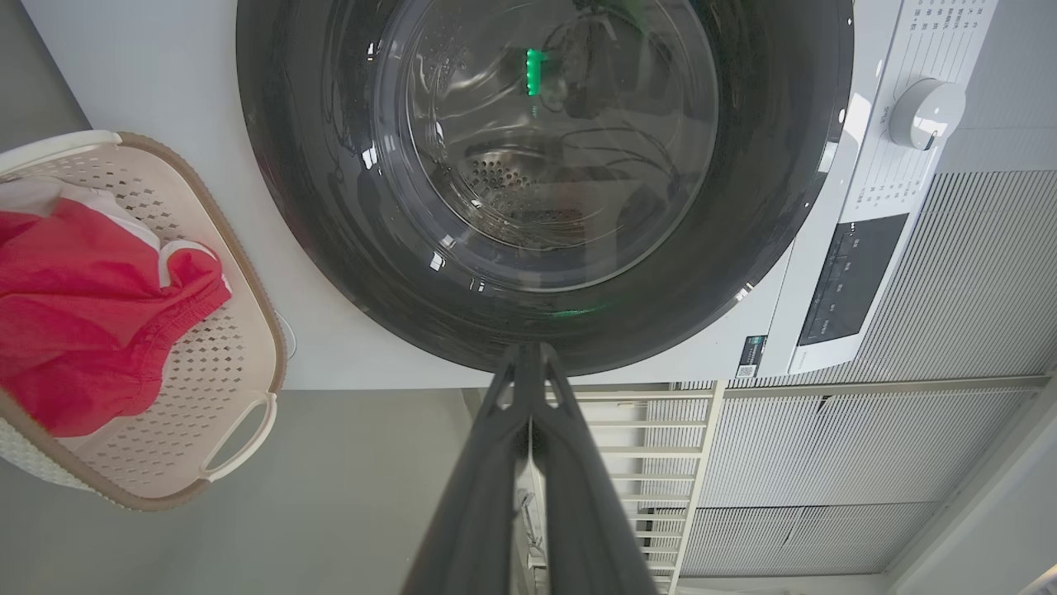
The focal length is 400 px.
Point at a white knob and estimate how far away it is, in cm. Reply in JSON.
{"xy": [926, 114], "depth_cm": 31.4}
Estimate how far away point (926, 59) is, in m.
0.30
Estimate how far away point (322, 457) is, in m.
0.86
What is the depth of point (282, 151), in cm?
36.8
